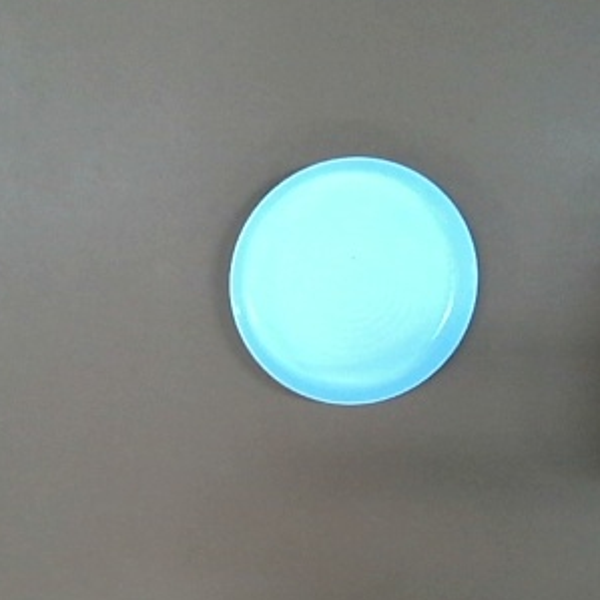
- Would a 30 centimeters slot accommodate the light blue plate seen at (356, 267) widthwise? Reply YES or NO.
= YES.
